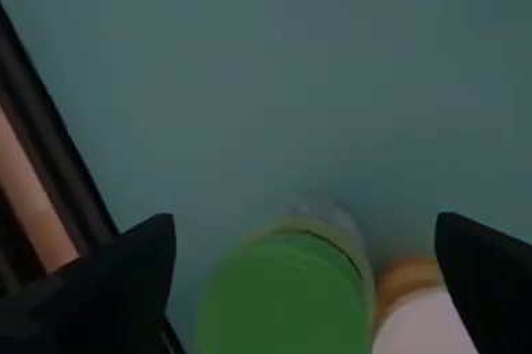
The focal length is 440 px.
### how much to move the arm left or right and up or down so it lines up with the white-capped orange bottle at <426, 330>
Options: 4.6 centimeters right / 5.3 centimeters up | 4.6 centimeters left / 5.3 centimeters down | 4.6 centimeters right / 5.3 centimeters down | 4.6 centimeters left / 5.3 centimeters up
4.6 centimeters right / 5.3 centimeters down

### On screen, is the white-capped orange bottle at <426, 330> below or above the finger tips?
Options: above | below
below

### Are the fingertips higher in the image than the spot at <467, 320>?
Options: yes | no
yes

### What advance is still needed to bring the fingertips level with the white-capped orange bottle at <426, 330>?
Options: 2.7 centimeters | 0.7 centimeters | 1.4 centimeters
2.7 centimeters

